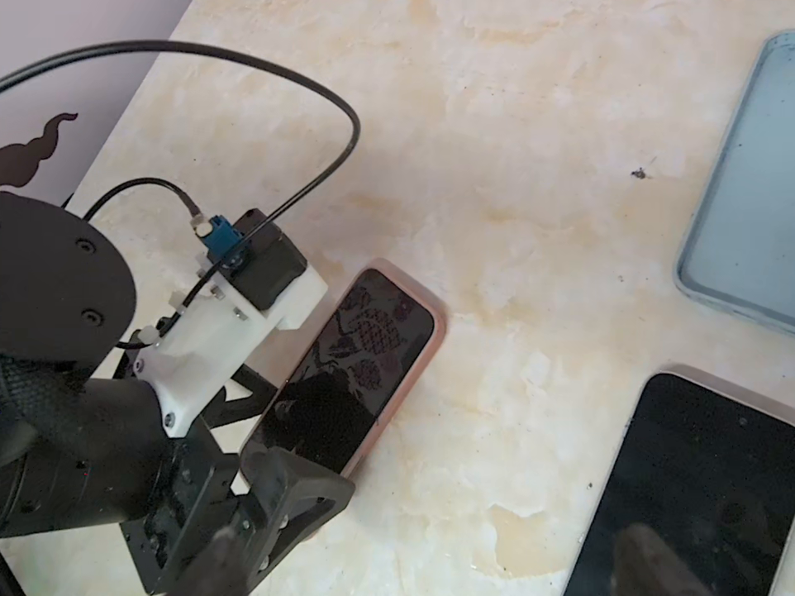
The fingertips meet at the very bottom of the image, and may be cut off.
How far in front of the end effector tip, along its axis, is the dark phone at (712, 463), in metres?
~0.113 m
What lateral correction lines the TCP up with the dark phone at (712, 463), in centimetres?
12.7 cm to the right
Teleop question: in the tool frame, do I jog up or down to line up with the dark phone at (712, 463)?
down
